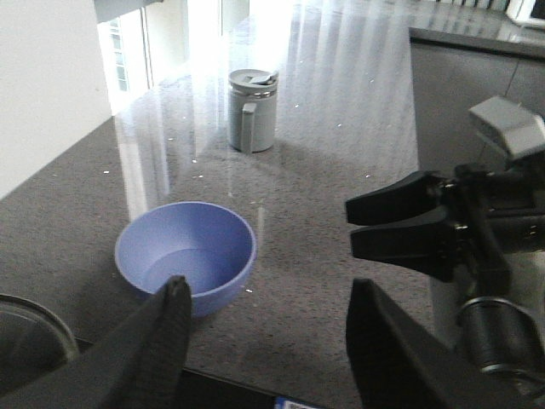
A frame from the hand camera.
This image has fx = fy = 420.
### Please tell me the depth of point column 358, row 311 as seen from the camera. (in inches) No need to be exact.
4

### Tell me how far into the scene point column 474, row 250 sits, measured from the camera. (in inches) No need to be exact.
12

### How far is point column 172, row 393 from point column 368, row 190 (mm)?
618

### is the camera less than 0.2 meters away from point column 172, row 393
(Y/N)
Y

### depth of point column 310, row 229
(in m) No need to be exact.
0.60

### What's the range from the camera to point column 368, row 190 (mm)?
687

